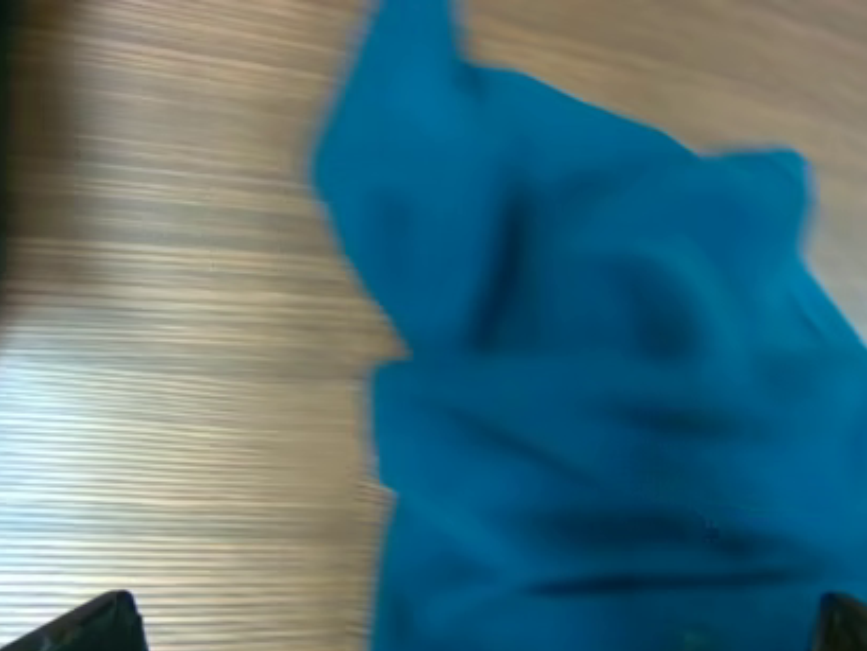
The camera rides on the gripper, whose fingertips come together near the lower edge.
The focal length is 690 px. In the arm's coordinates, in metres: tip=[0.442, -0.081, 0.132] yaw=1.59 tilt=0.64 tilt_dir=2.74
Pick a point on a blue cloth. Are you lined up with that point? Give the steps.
Blue cloth: pixel (666, 465)
Going straight down, the gripper lands at: (354, 530)
Offset right in the picture ~ 0.120 m
Offset up in the picture ~ 0.023 m
Picture right, in the arm's axes = (cos(yaw), sin(yaw)) = (cos(1.59), sin(1.59)) = (-0.019, 1.000)
Picture up, in the arm's axes = (-sin(yaw), cos(yaw)) = (-1.000, -0.019)
Move = offset right * picture right + offset up * picture up = 0.120 * (-0.019, 1.000) + 0.023 * (-1.000, -0.019) = (-0.025, 0.120) m
New position = tip + move = (0.442, -0.081) + (-0.025, 0.120) = (0.417, 0.039) m
Distance to move = sqrt((-0.025)**2 + 0.120**2) = 0.123 m
Lined up (within 0.02 m)? 0.123 >= 0.02, so no
